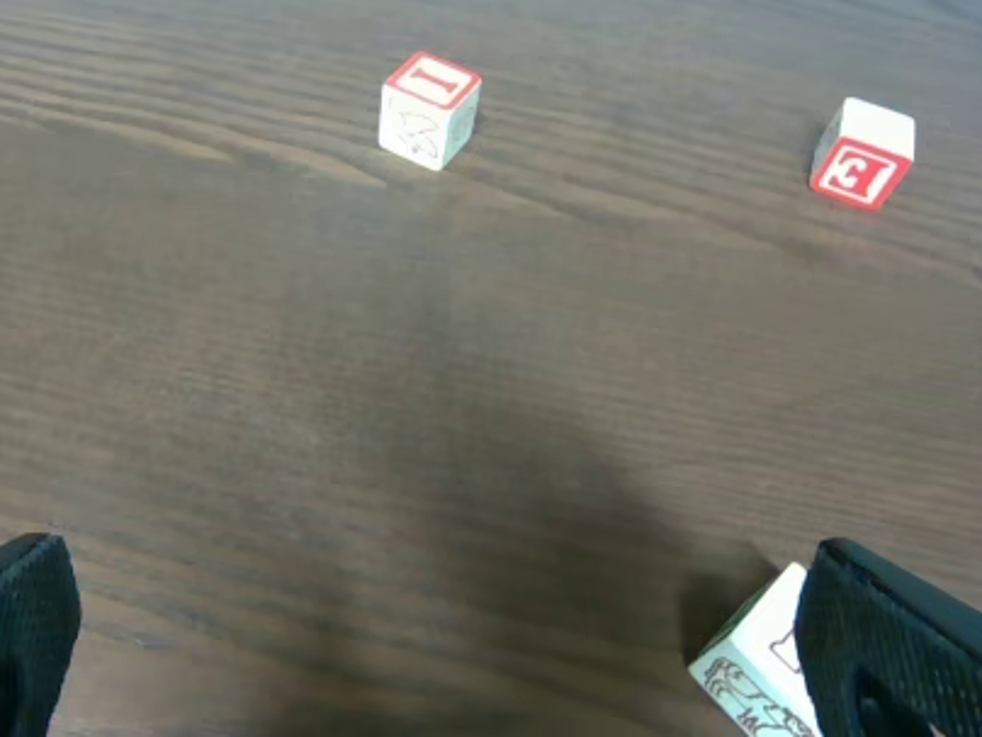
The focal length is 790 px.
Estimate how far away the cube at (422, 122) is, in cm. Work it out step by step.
Actual size ≈ 4.0 cm
Edge pixels: (409, 158), (445, 62)
Size in pixels = √((445 - 409)² + (158 - 62)²) = 103 px
Distance = focal length × actual size / size in pixels = 790 × 4.0 / 103 = 30.7 cm
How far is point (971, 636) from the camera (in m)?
0.069
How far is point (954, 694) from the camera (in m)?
0.068
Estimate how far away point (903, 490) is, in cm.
24.8
